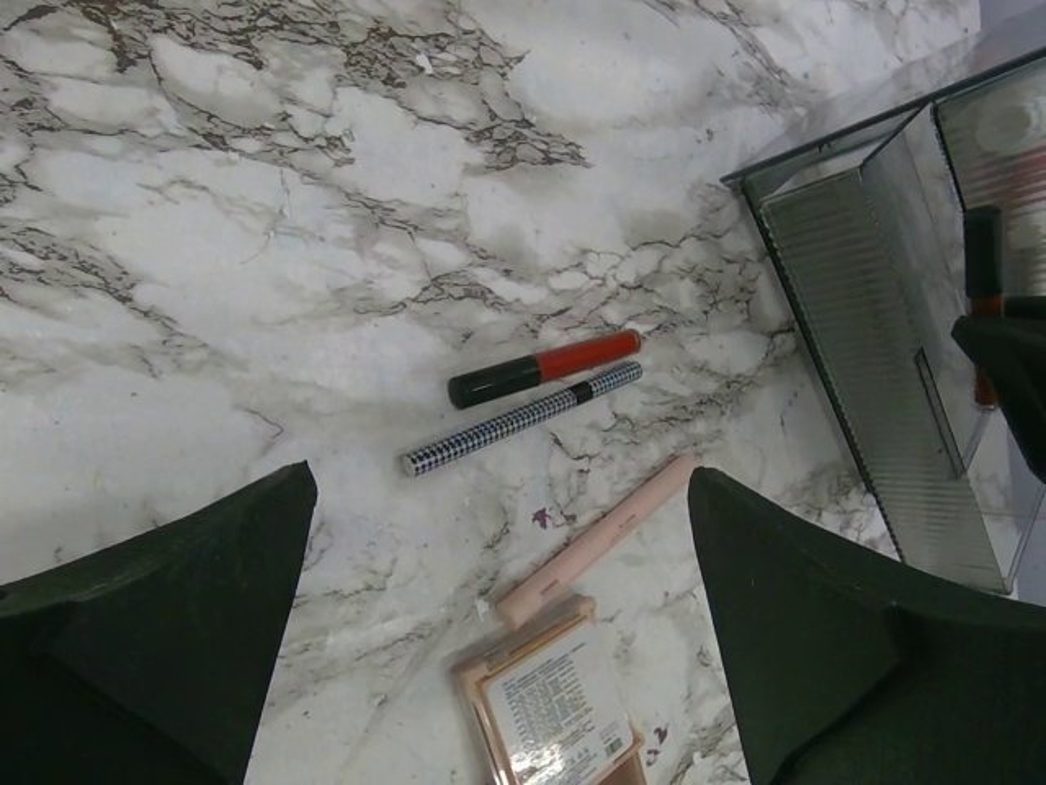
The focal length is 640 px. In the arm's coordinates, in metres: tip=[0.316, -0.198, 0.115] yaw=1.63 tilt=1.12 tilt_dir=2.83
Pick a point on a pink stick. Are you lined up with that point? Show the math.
Pink stick: at (595, 540)
Spot straight below the gripper: (340, 479)
Offset right in the picture ≈ 0.118 m
Offset up in the picture ≈ -0.028 m
Picture right, in the arm's axes = (cos(yaw), sin(yaw)) = (cos(1.63), sin(1.63)) = (-0.059, 0.998)
Picture up, in the arm's axes = (-sin(yaw), cos(yaw)) = (-0.998, -0.059)
Move = offset right × picture right + offset up × picture up = 0.118 × (-0.059, 0.998) + (-0.028) × (-0.998, -0.059) = (0.021, 0.119) m
Target = tip + move = (0.316, -0.198) + (0.021, 0.119) = (0.337, -0.079) m
Distance to move = √(0.021² + 0.119²) = 0.121 m
Lined up (within 0.02 m)? 0.121 ≥ 0.02, so no
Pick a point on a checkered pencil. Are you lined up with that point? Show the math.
Checkered pencil: at (523, 419)
Spot straight below the gripper: (340, 479)
Offset right in the picture ≈ 0.074 m
Offset up in the picture ≈ 0.025 m
Picture right, in the arm's axes = (cos(yaw), sin(yaw)) = (cos(1.63), sin(1.63)) = (-0.059, 0.998)
Picture up, in the arm's axes = (-sin(yaw), cos(yaw)) = (-0.998, -0.059)
Move = offset right × picture right + offset up × picture up = 0.074 × (-0.059, 0.998) + 0.025 × (-0.998, -0.059) = (-0.029, 0.072) m
Target = tip + move = (0.316, -0.198) + (-0.029, 0.072) = (0.287, -0.126) m
Distance to move = √((-0.029)² + 0.072²) = 0.078 m
Lined up (within 0.02 m)? 0.078 ≥ 0.02, so no
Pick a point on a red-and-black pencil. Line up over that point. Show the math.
Red-and-black pencil: at (548, 368)
Spot straight below the gripper: (340, 479)
Offset right in the picture ≈ 0.084 m
Offset up in the picture ≈ 0.047 m
Picture right, in the arm's axes = (cos(yaw), sin(yaw)) = (cos(1.63), sin(1.63)) = (-0.059, 0.998)
Picture up, in the arm's axes = (-sin(yaw), cos(yaw)) = (-0.998, -0.059)
Move = offset right × picture right + offset up × picture up = 0.084 × (-0.059, 0.998) + 0.047 × (-0.998, -0.059) = (-0.052, 0.081) m
Target = tip + move = (0.316, -0.198) + (-0.052, 0.081) = (0.264, -0.117) m
Distance to move = √((-0.052)² + 0.081²) = 0.096 m
Lined up already (within 0.02 m)? 0.096 ≥ 0.02, so no
